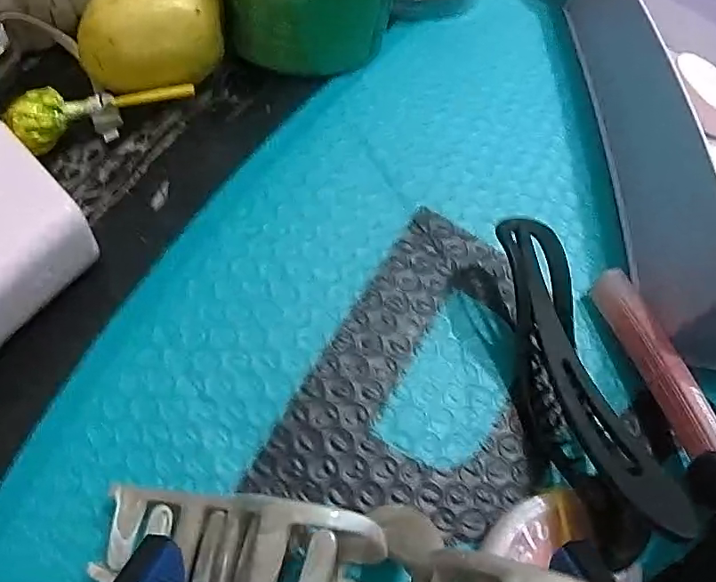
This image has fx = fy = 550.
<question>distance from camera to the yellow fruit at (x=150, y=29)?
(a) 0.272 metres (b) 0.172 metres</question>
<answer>b</answer>
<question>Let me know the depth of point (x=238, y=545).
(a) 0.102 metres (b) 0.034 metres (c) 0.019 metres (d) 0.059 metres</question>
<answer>a</answer>
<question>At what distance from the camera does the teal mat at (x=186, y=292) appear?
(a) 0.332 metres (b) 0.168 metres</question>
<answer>b</answer>
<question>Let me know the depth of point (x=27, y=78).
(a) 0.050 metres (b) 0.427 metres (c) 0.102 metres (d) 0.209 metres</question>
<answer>d</answer>
